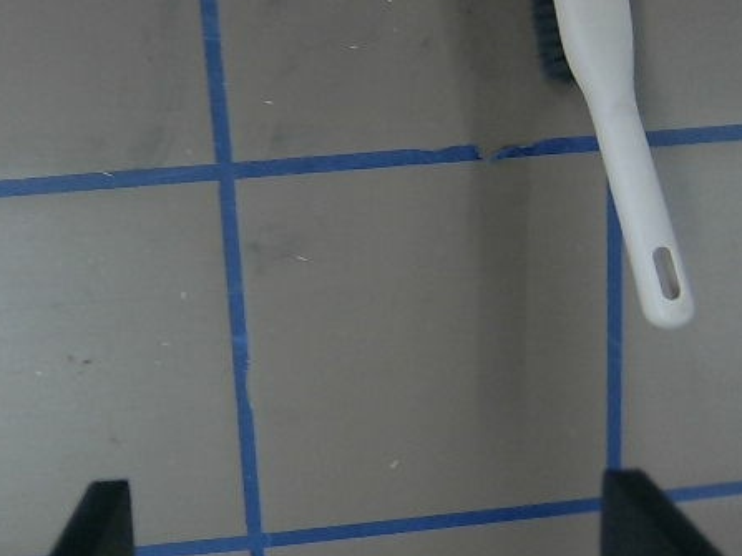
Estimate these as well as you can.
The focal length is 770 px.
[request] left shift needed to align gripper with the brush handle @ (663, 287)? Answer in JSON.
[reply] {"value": false}
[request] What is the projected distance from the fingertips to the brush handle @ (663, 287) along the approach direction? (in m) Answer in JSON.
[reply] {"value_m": 0.238}
